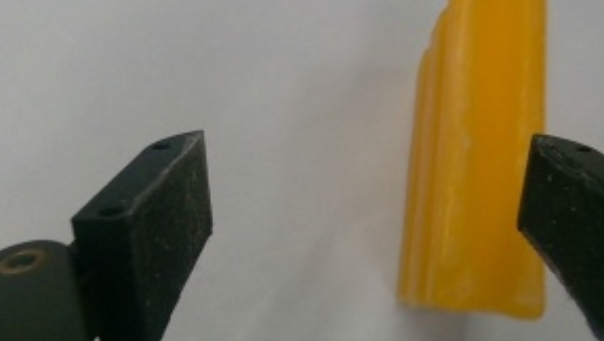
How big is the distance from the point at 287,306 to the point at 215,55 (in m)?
0.117

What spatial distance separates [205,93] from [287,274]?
0.089 metres

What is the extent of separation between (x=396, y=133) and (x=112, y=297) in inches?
5.85

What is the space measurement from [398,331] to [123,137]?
144 millimetres

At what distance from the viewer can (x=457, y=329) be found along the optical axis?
17.7 cm

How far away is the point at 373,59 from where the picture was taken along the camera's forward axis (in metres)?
0.210

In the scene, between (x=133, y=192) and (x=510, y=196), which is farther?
(x=510, y=196)

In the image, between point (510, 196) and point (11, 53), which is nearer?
point (510, 196)

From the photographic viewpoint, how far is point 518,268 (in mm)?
117

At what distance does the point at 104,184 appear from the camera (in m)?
0.202

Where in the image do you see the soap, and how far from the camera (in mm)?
(474, 142), 127 mm

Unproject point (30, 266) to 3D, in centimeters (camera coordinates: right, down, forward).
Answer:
(-4.2, 1.5, 7.3)

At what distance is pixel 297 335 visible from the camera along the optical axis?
0.591ft

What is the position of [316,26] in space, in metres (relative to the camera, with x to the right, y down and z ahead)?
(0.007, -0.068, 0.216)

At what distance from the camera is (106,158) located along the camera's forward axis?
20.5cm

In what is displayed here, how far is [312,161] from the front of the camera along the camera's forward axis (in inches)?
7.86

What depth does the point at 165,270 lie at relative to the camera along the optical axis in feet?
0.283

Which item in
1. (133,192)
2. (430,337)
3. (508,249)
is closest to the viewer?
(133,192)
